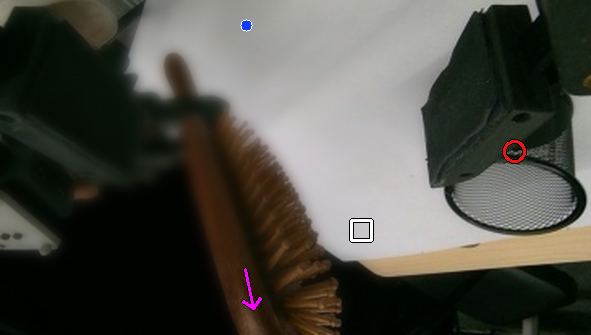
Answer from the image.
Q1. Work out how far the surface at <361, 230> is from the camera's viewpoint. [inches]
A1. Roughly 22.3 inches.

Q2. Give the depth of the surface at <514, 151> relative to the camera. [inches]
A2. Roughly 9.0 inches.

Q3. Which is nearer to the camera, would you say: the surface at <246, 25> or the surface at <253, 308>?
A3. The surface at <253, 308>.

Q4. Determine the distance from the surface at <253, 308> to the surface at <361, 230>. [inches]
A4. Roughly 18.3 inches.

